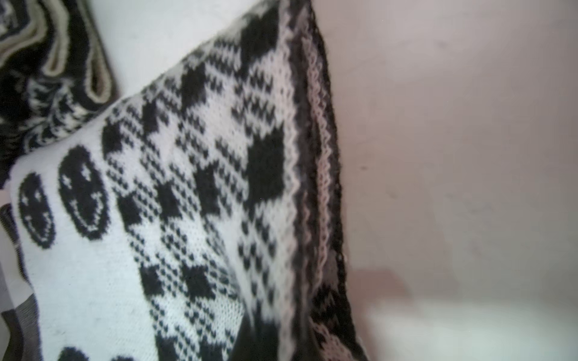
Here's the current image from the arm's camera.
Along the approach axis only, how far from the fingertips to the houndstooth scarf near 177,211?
2.0 centimeters
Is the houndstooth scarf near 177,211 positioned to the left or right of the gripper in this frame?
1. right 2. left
2
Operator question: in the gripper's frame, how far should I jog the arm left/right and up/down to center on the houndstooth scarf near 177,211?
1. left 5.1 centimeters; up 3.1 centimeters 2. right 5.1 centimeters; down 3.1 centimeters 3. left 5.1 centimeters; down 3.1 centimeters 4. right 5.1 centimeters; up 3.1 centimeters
1
